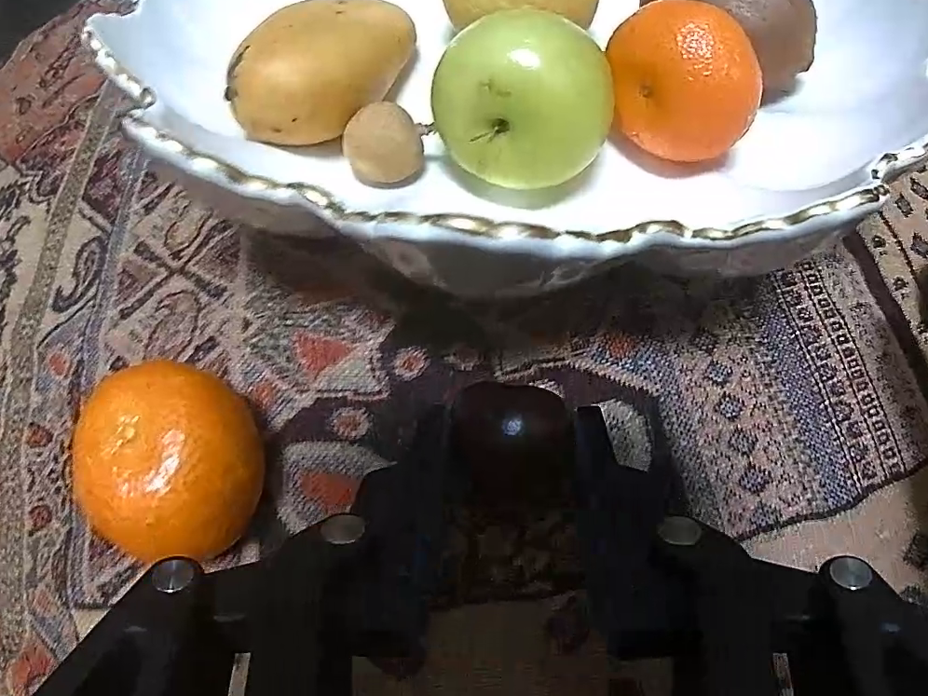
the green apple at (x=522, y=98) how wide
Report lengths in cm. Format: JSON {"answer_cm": 4.7}
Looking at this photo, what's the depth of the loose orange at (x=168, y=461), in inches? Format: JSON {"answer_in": 3.6}
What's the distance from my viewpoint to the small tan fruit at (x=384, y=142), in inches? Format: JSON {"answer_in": 5.9}
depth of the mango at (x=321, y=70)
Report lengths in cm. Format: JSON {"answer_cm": 14.3}
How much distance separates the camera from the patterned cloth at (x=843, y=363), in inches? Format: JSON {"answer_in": 5.4}
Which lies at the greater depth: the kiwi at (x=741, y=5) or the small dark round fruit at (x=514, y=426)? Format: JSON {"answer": "kiwi"}
